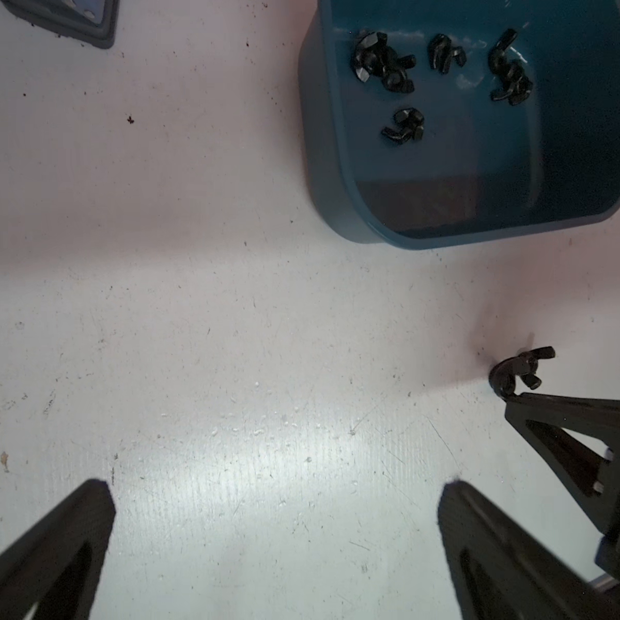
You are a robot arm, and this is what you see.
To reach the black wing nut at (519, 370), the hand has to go right.
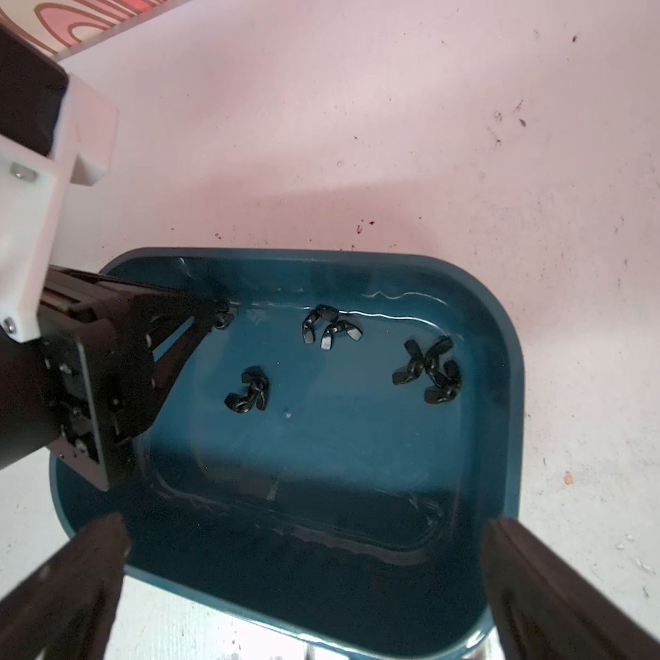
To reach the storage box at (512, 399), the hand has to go right.
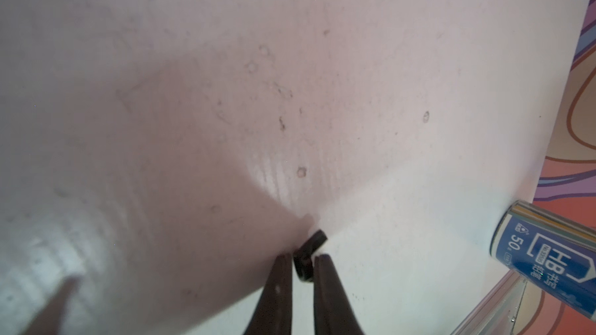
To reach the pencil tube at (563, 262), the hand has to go right.
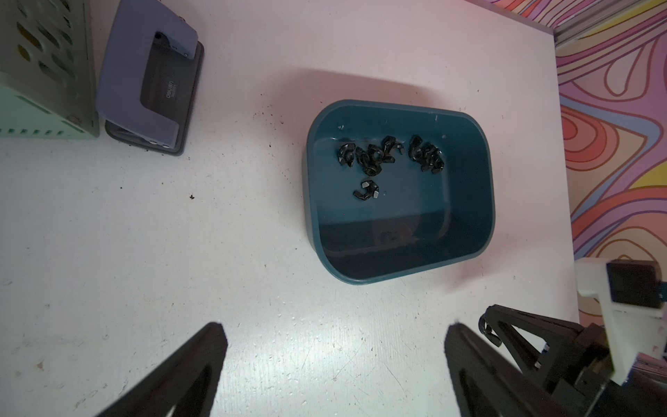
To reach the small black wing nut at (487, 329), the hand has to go right.
